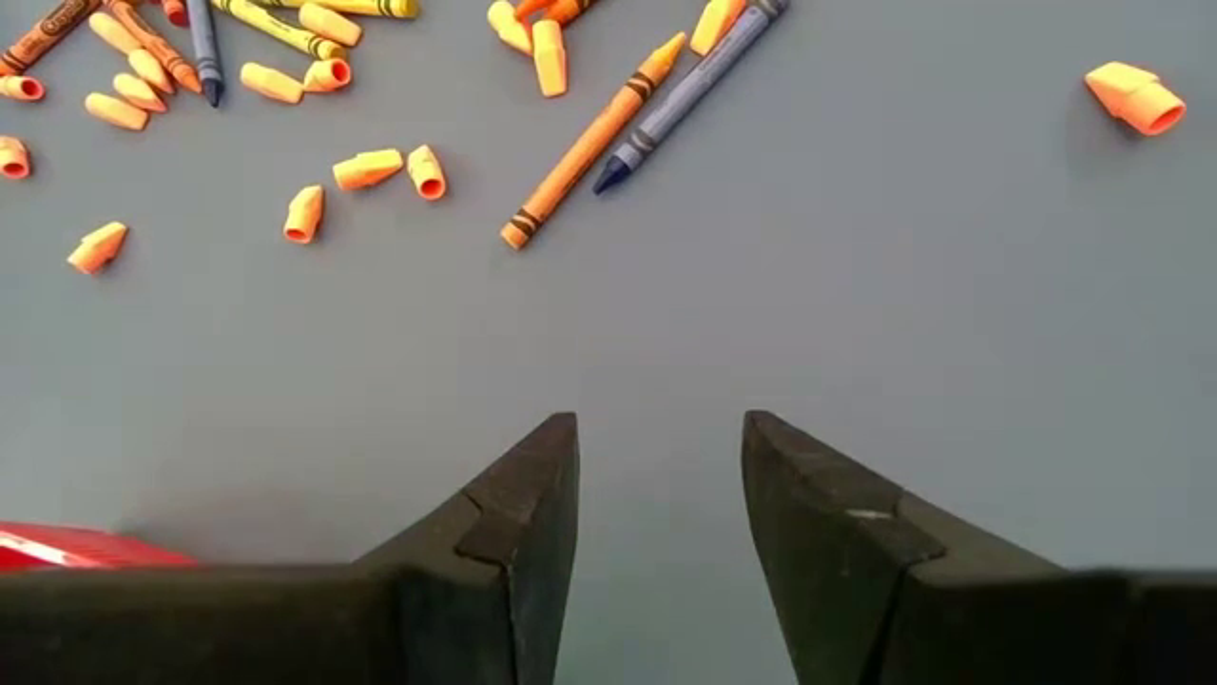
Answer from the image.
How long is the orange stub seen at (x=1138, y=101) physically? Tell me briefly.
Best guess, 24 mm.

What's the depth of the orange stub seen at (x=1138, y=101) in this frame? Tell me briefly.
About 165 mm.

What is the depth value of the blue crayon seen at (x=628, y=158)? Tell me briefly.
I'd estimate 204 mm.

